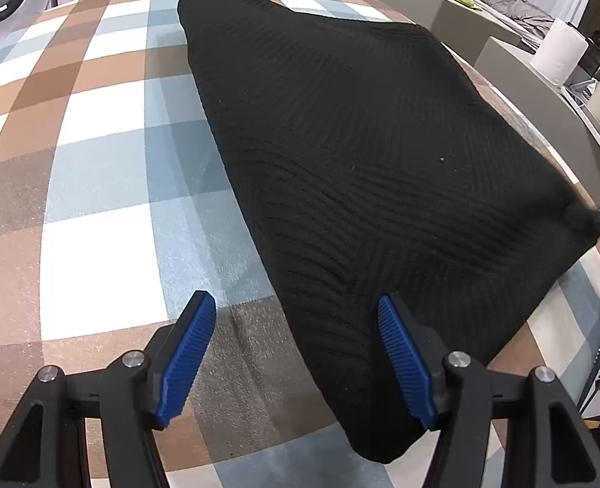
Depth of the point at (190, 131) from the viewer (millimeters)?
roughly 212 millimeters
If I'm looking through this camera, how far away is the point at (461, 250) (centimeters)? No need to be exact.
roughly 17 centimeters
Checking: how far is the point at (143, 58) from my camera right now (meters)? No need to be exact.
roughly 0.25 meters
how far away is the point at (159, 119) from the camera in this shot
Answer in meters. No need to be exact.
roughly 0.21 meters
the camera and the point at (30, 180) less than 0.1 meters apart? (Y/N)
N
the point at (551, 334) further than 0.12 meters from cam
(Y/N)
Y
